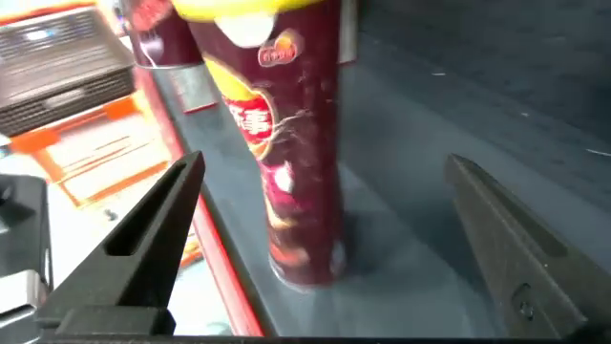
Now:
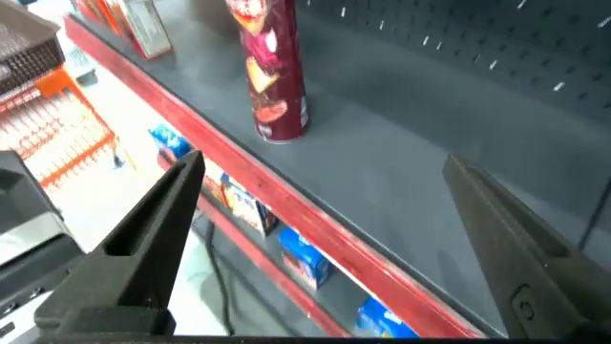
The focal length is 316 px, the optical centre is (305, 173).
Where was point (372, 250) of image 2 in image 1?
out of view
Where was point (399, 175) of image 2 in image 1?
out of view
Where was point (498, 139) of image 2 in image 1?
out of view
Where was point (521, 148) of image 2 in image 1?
out of view
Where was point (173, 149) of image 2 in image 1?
hidden
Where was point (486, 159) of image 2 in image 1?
out of view
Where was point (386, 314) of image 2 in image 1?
out of view
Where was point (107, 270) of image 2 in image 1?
on the gripper
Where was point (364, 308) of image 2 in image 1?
out of view
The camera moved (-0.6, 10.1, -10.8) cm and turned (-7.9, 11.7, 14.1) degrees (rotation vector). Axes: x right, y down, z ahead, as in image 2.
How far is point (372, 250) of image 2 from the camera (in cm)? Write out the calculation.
Match in image 1: out of view, so can't triangulate
Depth ≈ 28.3 cm
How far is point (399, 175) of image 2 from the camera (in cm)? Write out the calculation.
Match in image 1: out of view, so can't triangulate
Depth ≈ 33.0 cm
